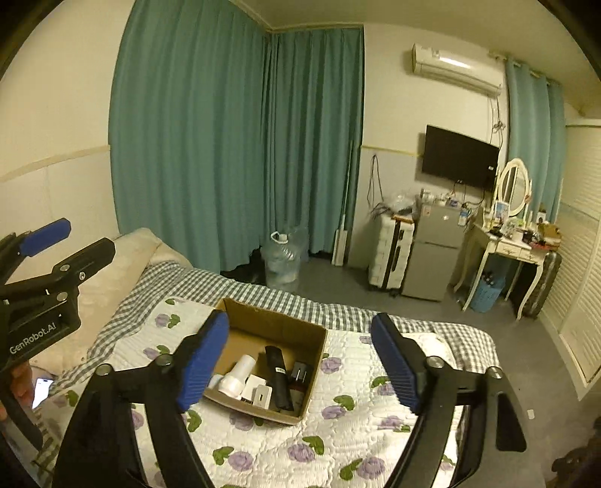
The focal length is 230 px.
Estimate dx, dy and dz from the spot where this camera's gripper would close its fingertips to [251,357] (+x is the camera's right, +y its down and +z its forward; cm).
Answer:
(-9.5, 17.0, 28.7)

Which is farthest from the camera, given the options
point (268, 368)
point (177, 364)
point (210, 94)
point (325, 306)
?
point (210, 94)

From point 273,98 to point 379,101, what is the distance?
100.0cm

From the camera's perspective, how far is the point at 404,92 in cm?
152.2

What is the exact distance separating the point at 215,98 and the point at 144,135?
66.8 cm

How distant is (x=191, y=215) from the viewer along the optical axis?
1.40 m

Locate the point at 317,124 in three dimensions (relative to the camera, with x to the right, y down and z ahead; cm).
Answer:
(16.9, -119.7, 192.8)

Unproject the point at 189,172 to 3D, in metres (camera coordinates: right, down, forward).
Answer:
(-0.694, -0.505, 1.288)

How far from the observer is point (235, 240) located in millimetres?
1943

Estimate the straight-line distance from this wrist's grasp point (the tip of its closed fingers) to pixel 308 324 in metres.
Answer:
0.32

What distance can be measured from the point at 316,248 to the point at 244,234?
2.473ft

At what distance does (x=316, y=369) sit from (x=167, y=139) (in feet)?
4.43

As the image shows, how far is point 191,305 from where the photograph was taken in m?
0.56

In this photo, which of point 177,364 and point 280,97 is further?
point 280,97

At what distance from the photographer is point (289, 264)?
1741 millimetres

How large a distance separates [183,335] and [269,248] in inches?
51.01

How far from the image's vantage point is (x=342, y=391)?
397 millimetres

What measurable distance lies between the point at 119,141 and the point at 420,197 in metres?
2.11

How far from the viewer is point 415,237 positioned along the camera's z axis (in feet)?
5.24

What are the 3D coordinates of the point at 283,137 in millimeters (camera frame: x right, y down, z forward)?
(-161, -1129, 2077)

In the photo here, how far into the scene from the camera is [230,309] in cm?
46.1

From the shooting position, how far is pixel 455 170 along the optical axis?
1.56 m

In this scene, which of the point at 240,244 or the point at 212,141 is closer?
the point at 212,141

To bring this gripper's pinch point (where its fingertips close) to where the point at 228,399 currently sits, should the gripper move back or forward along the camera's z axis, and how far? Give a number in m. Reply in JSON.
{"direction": "forward", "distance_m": 0.173}

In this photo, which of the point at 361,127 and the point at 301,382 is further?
the point at 361,127

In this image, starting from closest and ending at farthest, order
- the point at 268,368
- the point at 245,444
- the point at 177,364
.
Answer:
1. the point at 177,364
2. the point at 245,444
3. the point at 268,368

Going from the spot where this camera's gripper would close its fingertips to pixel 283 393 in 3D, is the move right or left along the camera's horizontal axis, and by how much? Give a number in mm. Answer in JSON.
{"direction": "left", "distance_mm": 29}
